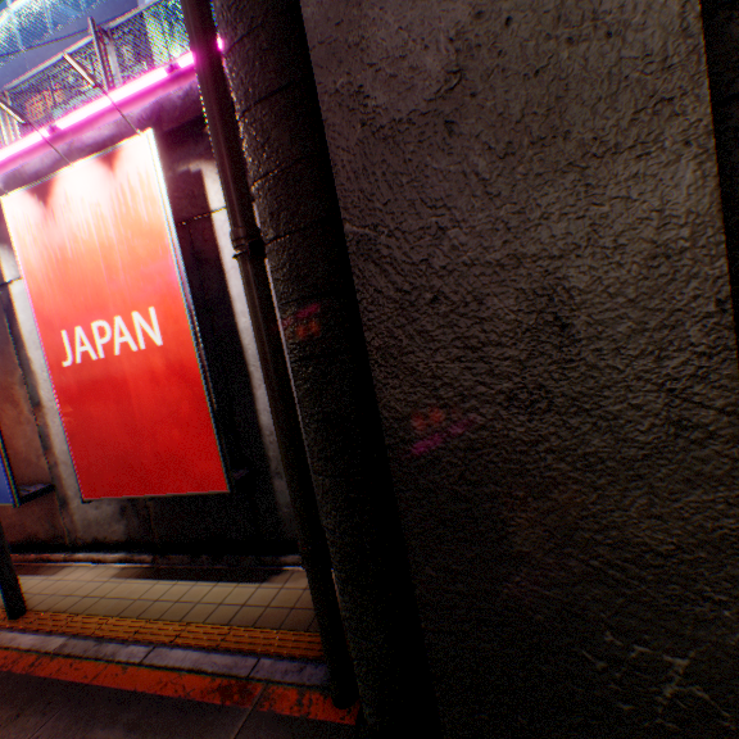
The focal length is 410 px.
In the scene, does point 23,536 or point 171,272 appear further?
point 23,536

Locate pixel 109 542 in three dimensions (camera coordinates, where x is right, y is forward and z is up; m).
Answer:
(-4.42, 6.87, -2.93)

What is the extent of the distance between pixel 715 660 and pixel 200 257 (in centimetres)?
593

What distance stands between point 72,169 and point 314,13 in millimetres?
4722

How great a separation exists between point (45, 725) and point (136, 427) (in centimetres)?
302

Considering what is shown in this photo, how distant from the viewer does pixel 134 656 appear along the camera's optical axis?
4426mm

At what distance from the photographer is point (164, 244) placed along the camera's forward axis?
15.8ft

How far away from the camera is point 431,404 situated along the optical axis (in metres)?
2.06

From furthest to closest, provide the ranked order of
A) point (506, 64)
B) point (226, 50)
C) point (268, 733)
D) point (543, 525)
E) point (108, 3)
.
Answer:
1. point (108, 3)
2. point (268, 733)
3. point (226, 50)
4. point (543, 525)
5. point (506, 64)

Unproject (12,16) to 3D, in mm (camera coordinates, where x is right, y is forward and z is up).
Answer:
(-17137, 19169, 16946)

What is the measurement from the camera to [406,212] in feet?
6.39

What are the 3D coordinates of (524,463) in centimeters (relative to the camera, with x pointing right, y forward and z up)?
(73, 197, -45)

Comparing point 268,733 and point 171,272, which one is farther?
point 171,272

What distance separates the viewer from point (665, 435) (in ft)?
5.85

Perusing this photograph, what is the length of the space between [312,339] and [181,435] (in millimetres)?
3425

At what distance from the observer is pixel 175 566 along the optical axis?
20.4 ft

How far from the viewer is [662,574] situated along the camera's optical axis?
1.87 metres

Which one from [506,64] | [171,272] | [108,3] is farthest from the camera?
[108,3]

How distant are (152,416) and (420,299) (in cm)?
461

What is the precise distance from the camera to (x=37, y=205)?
17.4ft

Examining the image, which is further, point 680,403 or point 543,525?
point 543,525

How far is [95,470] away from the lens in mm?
5749

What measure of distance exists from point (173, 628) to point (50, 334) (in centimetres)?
420
